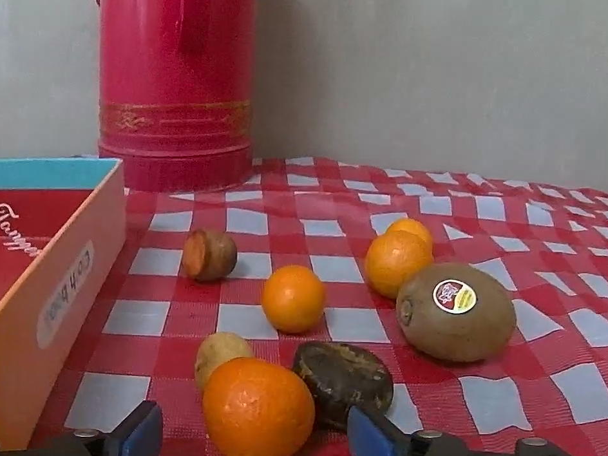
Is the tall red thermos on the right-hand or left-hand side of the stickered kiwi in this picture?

left

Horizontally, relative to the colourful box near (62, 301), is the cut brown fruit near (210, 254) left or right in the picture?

right

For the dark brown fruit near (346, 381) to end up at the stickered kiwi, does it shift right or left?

right

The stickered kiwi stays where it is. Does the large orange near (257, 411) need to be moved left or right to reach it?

right

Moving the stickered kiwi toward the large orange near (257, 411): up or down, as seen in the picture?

down

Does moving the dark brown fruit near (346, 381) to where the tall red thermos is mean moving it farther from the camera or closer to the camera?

farther

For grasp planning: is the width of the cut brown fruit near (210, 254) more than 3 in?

no

